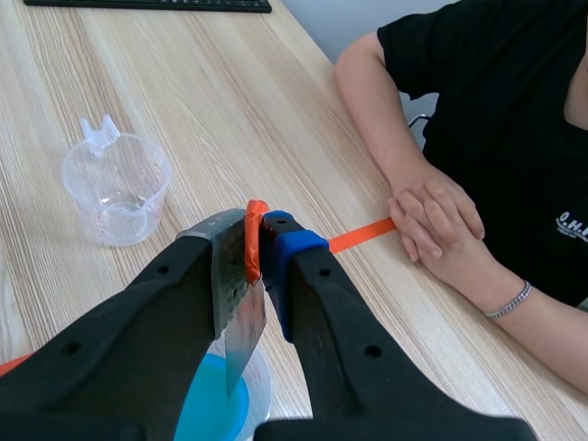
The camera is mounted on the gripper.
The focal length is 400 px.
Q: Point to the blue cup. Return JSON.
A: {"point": [208, 416]}
